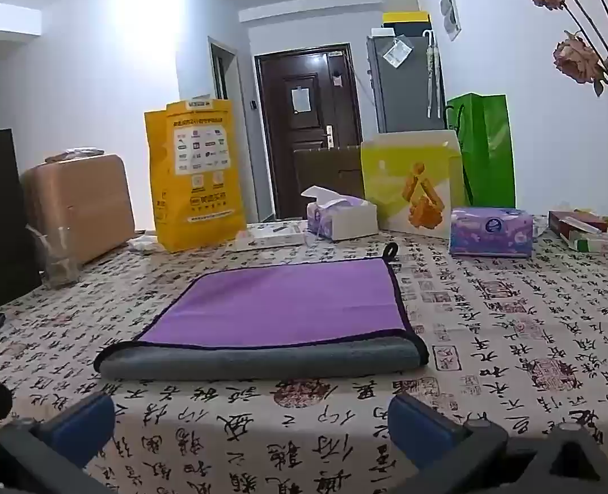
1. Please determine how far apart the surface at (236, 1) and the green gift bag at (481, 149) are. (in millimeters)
4525 mm
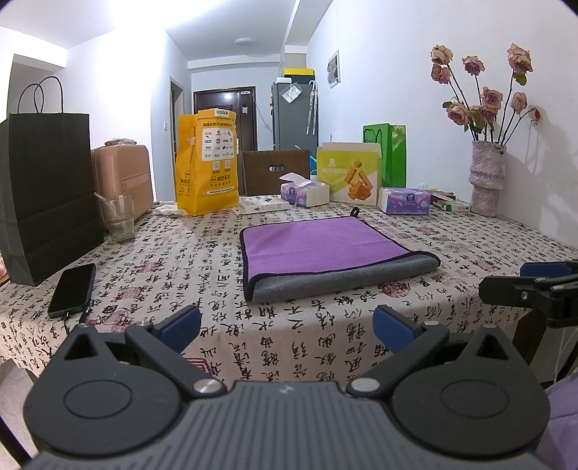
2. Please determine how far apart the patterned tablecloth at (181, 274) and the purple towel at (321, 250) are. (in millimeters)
244 mm
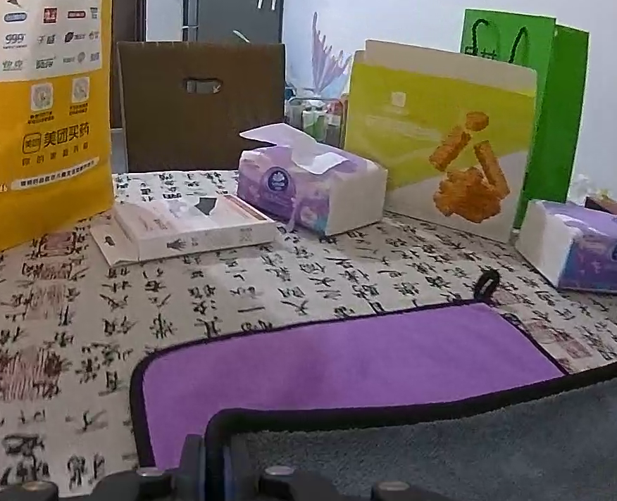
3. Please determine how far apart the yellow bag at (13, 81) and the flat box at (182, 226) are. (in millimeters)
197 mm
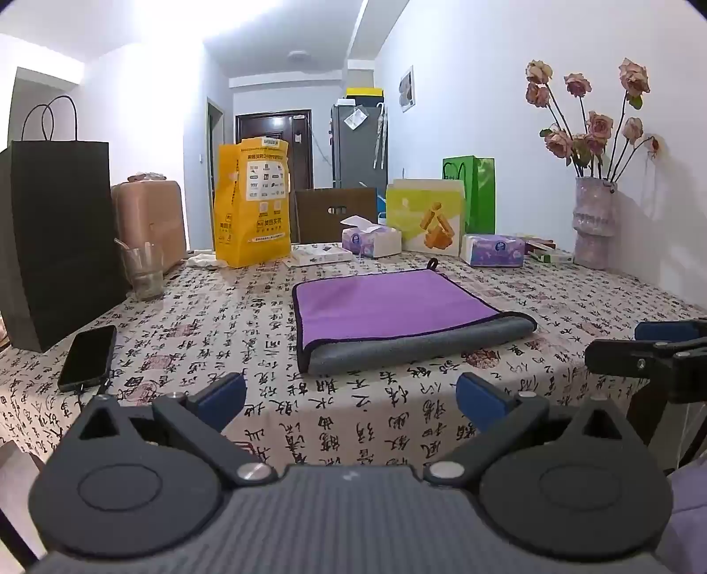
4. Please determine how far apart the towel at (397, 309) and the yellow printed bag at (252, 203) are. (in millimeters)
454 mm
